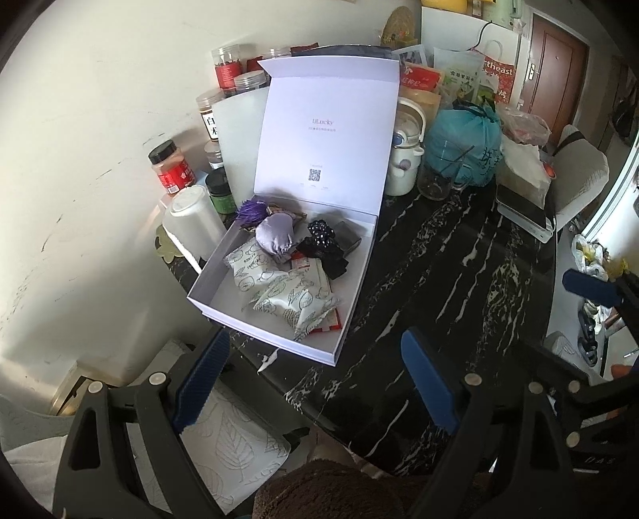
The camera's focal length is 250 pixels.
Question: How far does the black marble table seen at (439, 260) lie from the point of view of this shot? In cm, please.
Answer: 41.8

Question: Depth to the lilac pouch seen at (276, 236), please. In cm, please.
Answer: 38.4

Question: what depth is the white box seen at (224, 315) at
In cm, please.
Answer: 33.1

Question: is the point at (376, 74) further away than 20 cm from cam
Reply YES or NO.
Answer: YES

